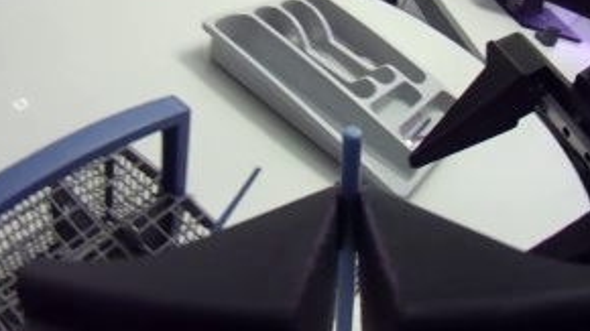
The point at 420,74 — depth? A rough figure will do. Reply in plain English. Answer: Roughly 74 centimeters.
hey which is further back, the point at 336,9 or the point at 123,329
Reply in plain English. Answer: Probably the point at 336,9.
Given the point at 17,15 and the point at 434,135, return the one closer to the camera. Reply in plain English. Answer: The point at 434,135, it seems.
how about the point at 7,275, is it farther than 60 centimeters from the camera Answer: No
